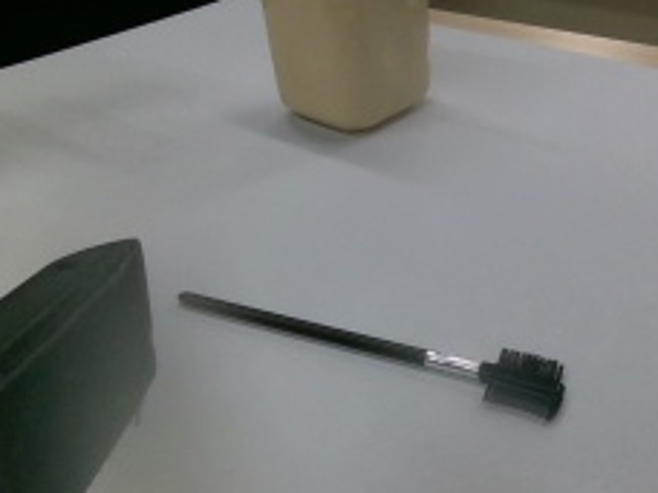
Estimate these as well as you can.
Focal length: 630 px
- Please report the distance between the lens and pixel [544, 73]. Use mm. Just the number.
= 432
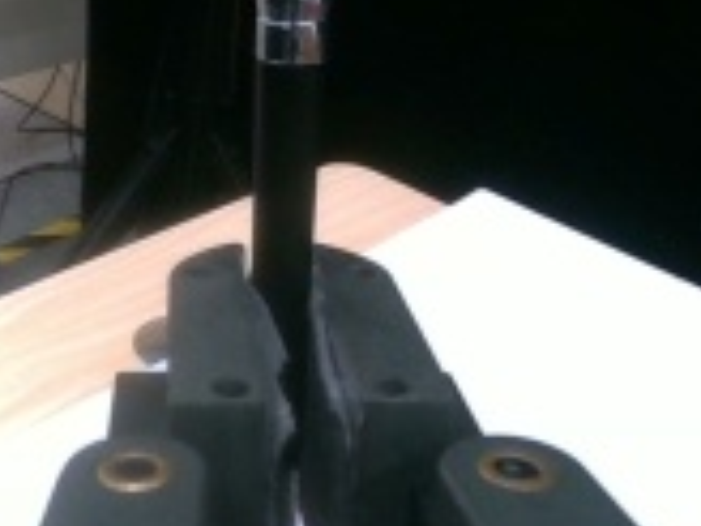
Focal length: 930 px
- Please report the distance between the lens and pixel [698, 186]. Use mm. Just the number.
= 1029
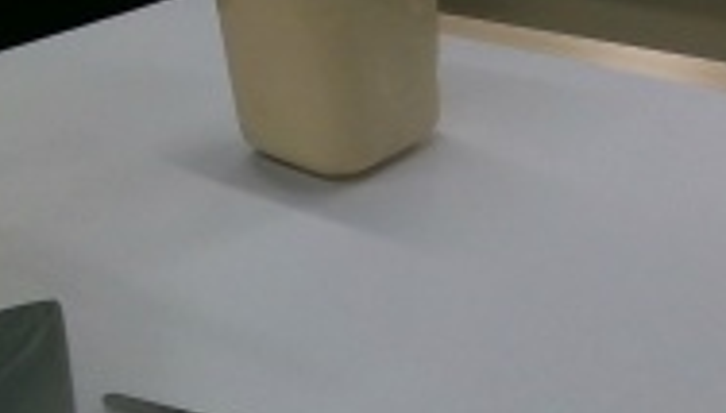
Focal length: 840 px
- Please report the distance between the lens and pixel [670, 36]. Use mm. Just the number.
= 1533
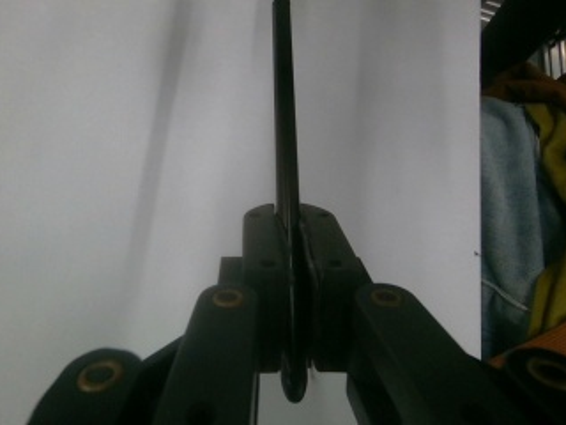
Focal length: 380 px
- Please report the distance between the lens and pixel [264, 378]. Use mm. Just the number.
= 142
